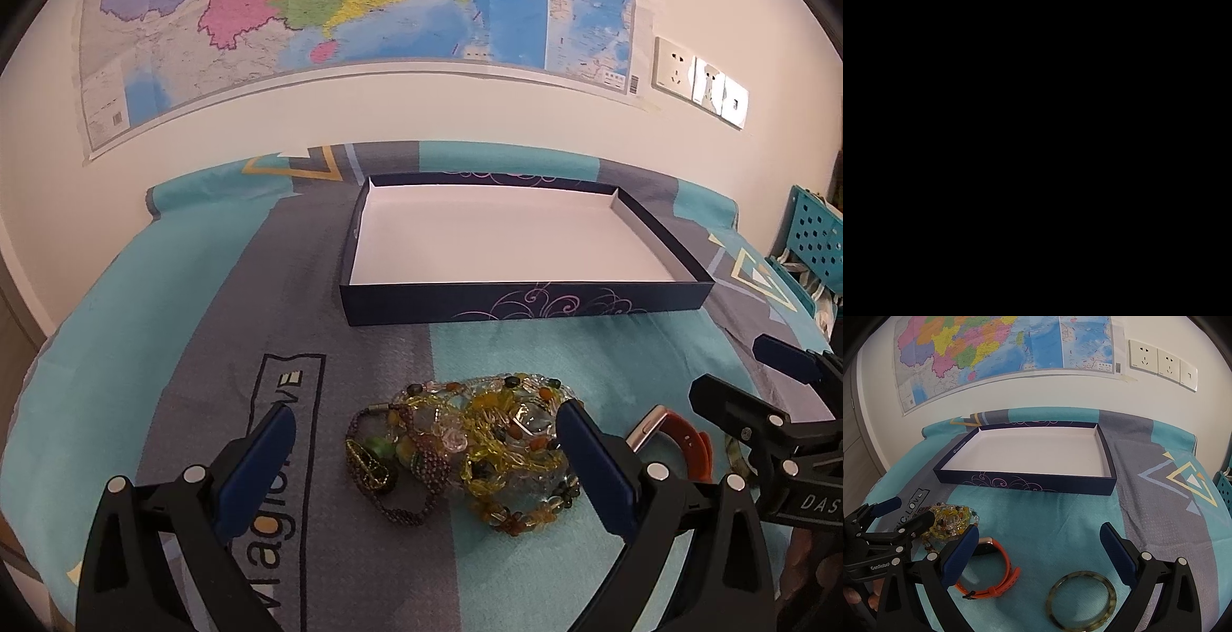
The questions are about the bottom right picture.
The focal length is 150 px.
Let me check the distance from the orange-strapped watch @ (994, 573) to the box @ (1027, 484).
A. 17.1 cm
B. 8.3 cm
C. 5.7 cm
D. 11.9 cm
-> D
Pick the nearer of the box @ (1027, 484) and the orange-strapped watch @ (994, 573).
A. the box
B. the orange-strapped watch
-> B
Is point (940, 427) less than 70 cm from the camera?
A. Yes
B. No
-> A
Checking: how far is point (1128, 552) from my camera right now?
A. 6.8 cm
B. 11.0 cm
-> A
